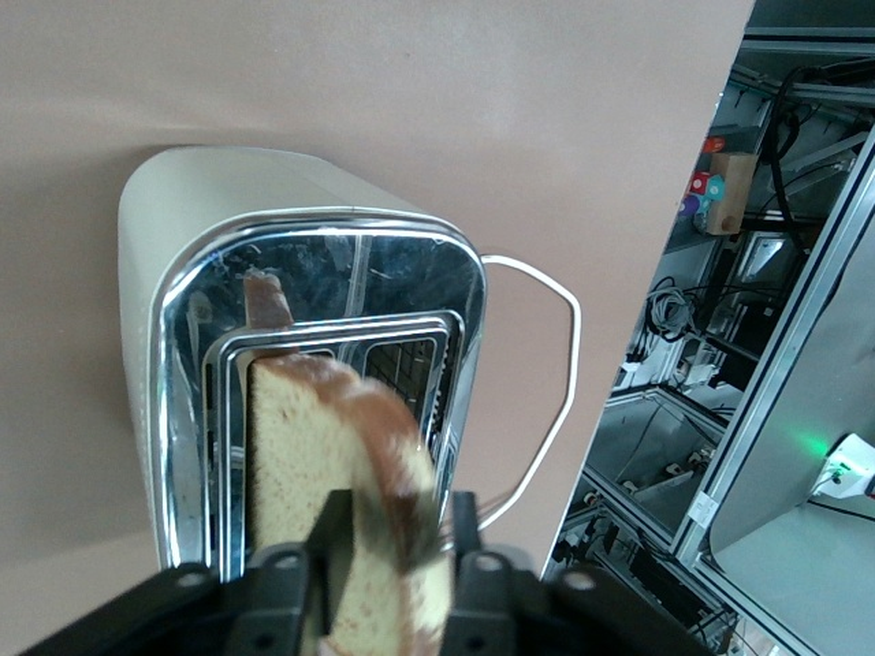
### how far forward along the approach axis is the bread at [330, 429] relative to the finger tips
10 millimeters

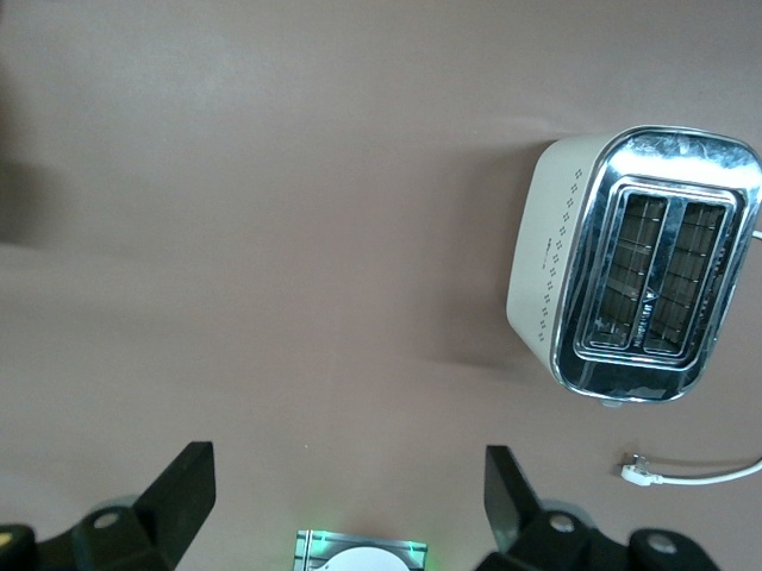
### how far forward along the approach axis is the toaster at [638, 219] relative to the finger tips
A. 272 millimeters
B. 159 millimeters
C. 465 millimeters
A.

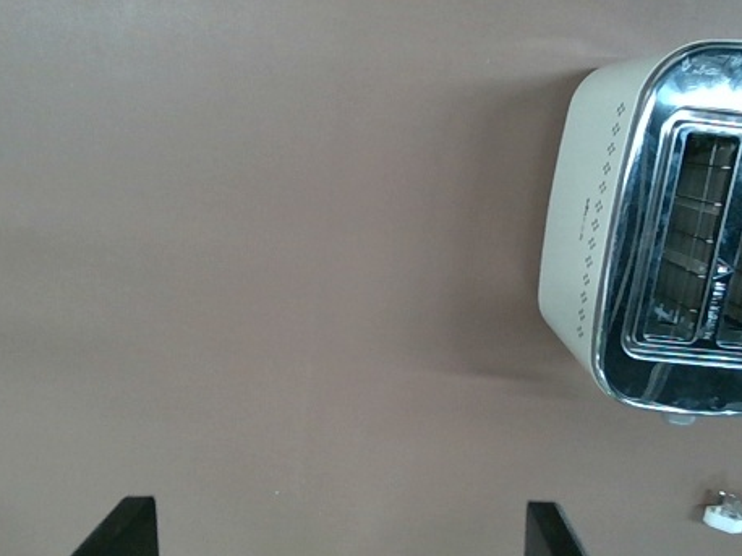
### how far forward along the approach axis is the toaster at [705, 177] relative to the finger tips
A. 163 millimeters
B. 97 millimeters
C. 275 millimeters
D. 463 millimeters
C.

